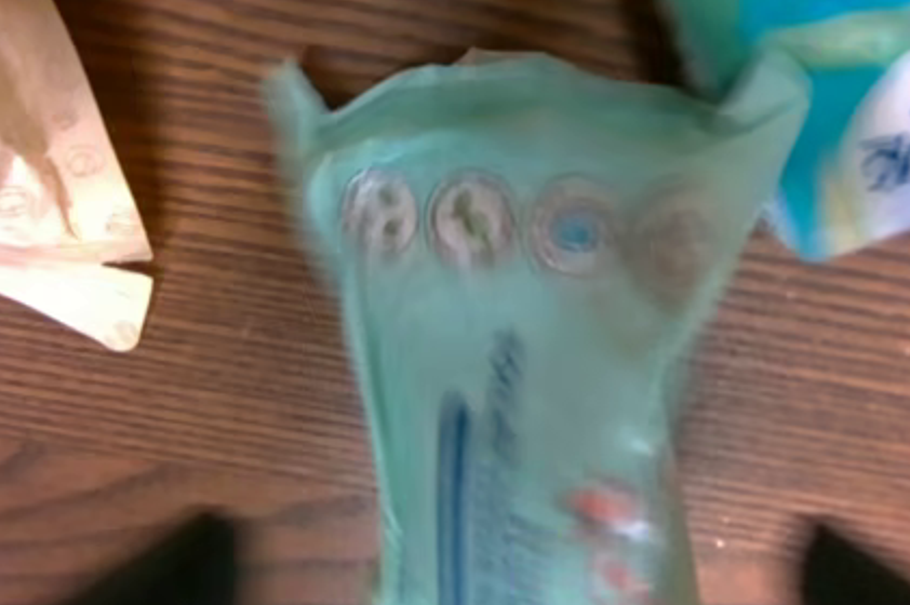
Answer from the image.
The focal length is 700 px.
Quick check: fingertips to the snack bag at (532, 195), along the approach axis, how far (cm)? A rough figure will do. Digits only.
3

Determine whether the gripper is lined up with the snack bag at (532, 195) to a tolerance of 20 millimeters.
Nope.

